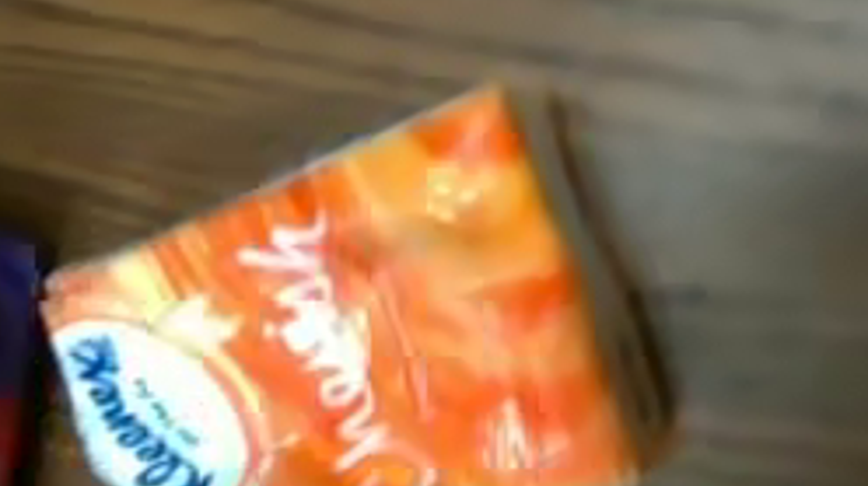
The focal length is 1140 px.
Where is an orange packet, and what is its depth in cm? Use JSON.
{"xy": [355, 386], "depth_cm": 14.4}
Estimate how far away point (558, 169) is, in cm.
15.7
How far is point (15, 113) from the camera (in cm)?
19.8
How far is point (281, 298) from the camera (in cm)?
14.6
